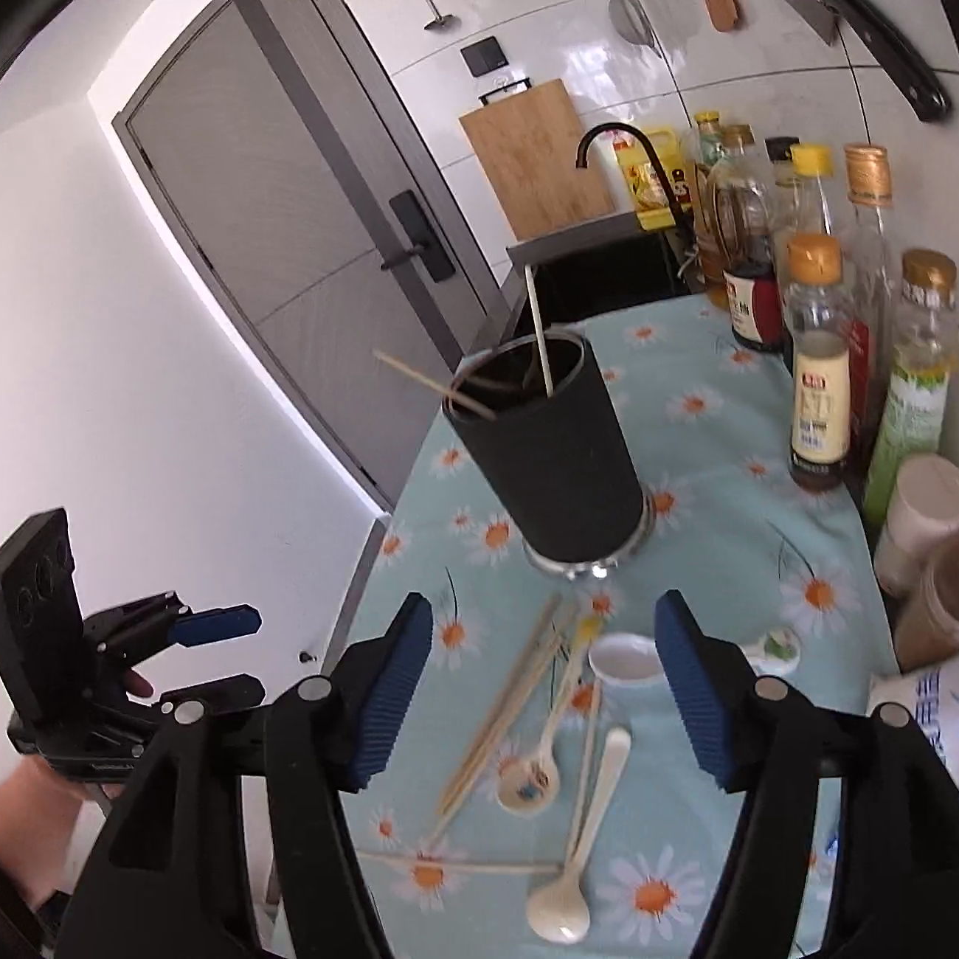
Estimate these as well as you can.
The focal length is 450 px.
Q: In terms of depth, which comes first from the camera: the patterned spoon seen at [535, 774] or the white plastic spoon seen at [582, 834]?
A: The white plastic spoon.
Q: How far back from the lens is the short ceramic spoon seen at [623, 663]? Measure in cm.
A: 28.3 centimeters.
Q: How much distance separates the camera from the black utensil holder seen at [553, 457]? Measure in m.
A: 0.282 meters.
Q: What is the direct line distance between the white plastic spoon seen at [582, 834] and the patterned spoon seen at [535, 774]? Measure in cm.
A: 5.5 centimeters.
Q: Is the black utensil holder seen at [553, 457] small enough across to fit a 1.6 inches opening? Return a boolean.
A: False
